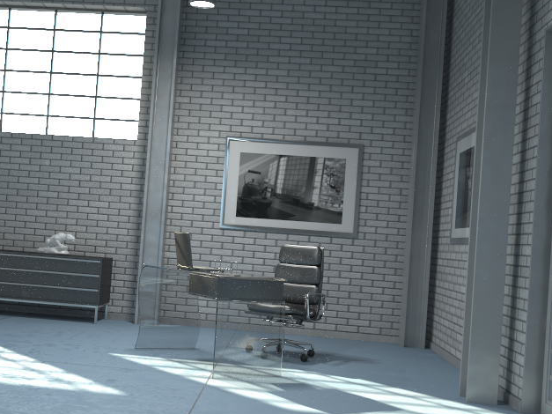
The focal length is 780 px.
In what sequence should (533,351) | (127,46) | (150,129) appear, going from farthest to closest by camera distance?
1. (127,46)
2. (150,129)
3. (533,351)

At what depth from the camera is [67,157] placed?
8608 mm

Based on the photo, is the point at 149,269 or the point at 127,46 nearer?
the point at 149,269

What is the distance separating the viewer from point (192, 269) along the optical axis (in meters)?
6.00

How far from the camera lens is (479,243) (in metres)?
5.41

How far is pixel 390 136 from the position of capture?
8583 millimetres

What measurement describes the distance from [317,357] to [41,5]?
5.11 m

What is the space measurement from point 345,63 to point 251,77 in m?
1.03

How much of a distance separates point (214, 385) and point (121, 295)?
3602mm

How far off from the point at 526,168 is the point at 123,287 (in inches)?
186

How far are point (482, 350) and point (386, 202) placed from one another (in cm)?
333

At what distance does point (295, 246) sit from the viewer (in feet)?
23.1

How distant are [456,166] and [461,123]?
41 cm

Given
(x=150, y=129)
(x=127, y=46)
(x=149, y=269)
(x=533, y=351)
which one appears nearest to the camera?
(x=533, y=351)

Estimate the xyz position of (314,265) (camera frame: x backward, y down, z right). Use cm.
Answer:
(-693, 52, 34)

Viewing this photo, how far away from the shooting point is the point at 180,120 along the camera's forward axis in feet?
28.3

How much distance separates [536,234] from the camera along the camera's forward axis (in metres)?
5.21

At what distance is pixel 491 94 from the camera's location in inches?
215

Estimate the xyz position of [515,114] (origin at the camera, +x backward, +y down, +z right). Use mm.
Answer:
(-5455, -627, 1612)

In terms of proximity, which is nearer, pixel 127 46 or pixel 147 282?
pixel 147 282

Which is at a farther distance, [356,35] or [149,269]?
[356,35]

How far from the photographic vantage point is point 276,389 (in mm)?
5218

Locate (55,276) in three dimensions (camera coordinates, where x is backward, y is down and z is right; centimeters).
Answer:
(-803, 73, -232)
